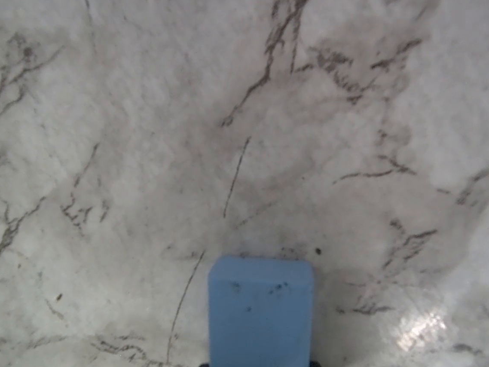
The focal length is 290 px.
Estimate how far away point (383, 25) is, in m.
0.073
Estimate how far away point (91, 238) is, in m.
0.099
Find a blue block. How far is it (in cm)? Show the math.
Pixel: (260, 289)
Edge pixels: (210, 361), (308, 366)
Span in the image = sqrt((308 - 210)^2 + (366 - 361)^2) = 98 px
Physical span ≈ 2.8 cm
Depth = focal length * physical span / span in the image = 290 * 2.8 / 98 = 8.3 cm
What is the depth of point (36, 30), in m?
0.086
